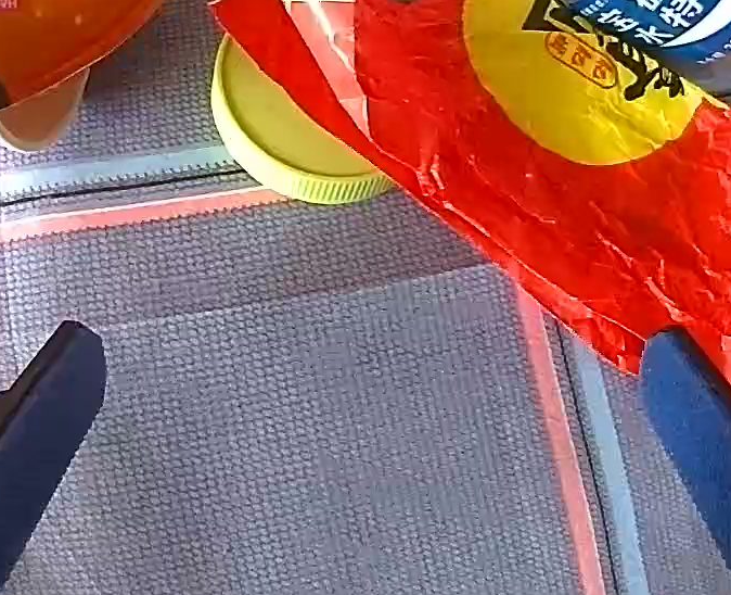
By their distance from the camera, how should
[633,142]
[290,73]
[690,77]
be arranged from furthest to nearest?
1. [690,77]
2. [633,142]
3. [290,73]

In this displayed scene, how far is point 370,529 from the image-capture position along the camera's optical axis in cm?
14.0

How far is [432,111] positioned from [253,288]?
0.177 ft

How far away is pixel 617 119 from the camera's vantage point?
16.1 cm

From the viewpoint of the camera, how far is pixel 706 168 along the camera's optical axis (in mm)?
165

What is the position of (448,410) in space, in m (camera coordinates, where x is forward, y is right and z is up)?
(0.148, 0.018, -0.026)

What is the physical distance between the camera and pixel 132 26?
123mm

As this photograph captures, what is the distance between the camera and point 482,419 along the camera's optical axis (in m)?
0.149

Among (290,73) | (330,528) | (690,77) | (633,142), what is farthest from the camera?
(690,77)

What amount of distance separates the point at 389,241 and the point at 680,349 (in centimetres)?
7.2

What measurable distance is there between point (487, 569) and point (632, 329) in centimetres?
6.5

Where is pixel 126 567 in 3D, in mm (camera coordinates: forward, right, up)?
(127, -49, -59)

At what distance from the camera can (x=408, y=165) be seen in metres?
0.124

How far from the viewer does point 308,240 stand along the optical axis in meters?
0.148

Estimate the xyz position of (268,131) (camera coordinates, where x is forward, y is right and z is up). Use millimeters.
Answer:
(141, -21, 36)

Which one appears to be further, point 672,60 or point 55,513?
point 672,60

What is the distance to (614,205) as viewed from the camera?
157 mm

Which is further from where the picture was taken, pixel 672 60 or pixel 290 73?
pixel 672 60

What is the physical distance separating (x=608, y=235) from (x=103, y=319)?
117mm

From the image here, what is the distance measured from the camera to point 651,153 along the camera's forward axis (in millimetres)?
162

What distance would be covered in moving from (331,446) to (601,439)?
0.065 meters
